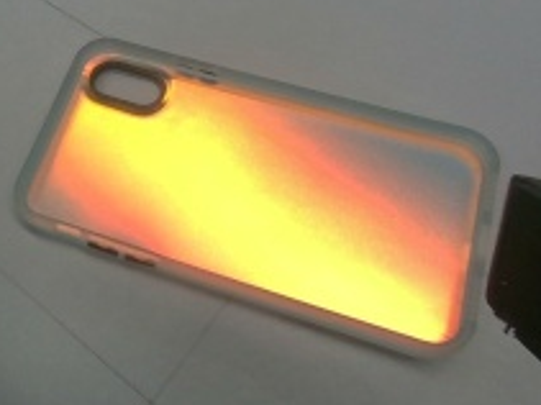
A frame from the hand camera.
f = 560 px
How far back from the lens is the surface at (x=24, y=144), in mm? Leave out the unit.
192
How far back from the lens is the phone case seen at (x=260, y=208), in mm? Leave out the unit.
190
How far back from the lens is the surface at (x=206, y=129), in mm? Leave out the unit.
198
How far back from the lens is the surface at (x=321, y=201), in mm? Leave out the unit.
192
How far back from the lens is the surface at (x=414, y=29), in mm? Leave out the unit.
217
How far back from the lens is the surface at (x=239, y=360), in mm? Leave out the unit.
174
